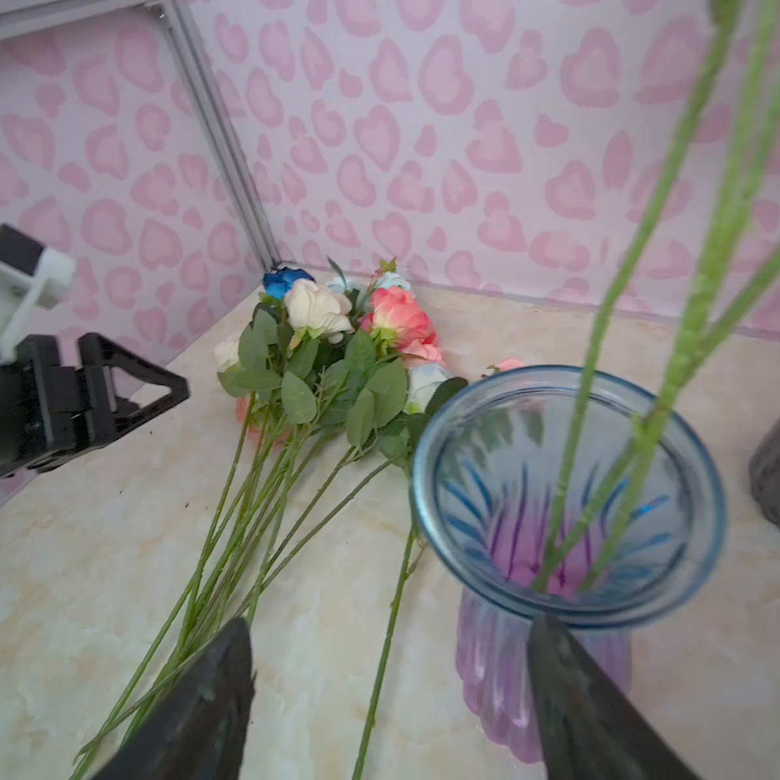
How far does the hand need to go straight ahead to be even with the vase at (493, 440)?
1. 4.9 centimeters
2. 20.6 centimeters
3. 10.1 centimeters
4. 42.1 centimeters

3. 10.1 centimeters

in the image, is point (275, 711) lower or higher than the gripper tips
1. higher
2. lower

2. lower

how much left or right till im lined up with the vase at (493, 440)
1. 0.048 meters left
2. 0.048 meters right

2. 0.048 meters right

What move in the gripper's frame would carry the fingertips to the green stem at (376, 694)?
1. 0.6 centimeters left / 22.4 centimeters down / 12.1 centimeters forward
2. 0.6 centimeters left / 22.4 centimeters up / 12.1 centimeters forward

1. 0.6 centimeters left / 22.4 centimeters down / 12.1 centimeters forward

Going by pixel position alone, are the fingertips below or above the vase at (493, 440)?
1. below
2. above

1. below

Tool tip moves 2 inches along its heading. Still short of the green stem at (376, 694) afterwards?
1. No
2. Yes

2. Yes

